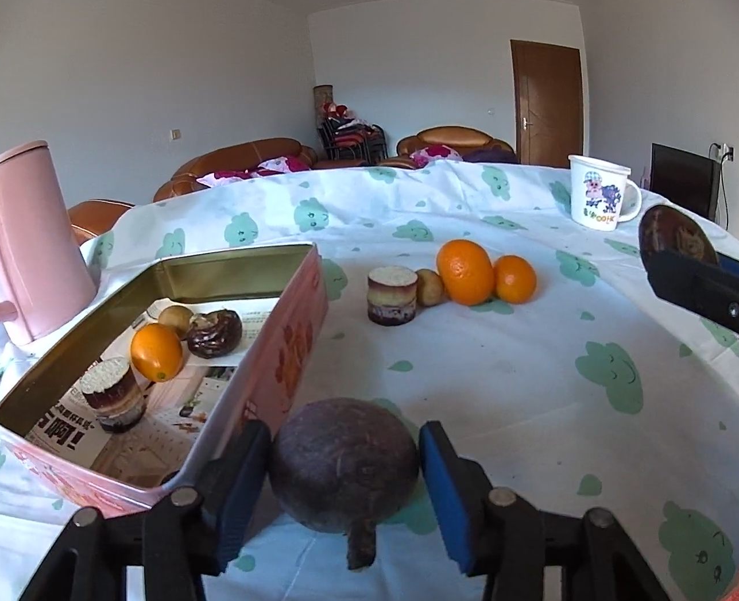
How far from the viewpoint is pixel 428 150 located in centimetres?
348.8

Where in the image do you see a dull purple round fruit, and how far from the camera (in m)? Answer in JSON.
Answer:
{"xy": [345, 462], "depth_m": 0.088}

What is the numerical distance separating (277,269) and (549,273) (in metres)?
0.232

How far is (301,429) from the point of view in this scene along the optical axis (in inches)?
3.81

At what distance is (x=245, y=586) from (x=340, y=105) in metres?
4.743

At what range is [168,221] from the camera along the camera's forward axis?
409mm

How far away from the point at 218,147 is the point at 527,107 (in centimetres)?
350.4

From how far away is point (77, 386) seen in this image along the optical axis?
164mm

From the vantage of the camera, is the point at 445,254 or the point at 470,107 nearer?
the point at 445,254

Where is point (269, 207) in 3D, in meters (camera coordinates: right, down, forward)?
(-0.131, -0.125, 0.443)

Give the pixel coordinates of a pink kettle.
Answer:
(19, 241)

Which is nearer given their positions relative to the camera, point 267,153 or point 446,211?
point 446,211

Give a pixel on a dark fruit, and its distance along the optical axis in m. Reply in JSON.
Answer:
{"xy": [215, 334], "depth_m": 0.199}

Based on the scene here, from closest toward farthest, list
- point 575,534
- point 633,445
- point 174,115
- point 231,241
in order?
point 575,534 < point 633,445 < point 231,241 < point 174,115

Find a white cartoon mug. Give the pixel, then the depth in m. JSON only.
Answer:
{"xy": [599, 192], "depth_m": 0.393}

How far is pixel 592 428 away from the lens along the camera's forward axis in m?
0.138

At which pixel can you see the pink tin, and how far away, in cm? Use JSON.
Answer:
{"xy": [292, 362], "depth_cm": 17.2}

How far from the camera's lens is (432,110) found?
3.893 metres

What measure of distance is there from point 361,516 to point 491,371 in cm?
12.3

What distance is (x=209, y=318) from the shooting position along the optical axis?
205 mm

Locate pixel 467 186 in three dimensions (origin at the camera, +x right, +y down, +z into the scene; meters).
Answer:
(0.142, -0.167, 0.478)

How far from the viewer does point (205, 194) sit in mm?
446
